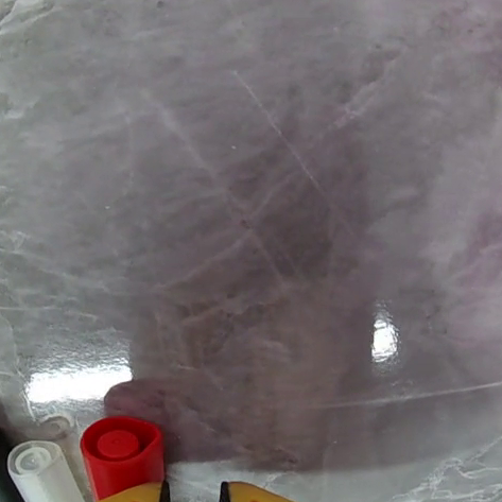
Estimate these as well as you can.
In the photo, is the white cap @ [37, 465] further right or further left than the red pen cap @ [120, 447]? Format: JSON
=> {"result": "left"}
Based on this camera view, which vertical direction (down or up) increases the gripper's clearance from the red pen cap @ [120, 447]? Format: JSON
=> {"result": "down"}
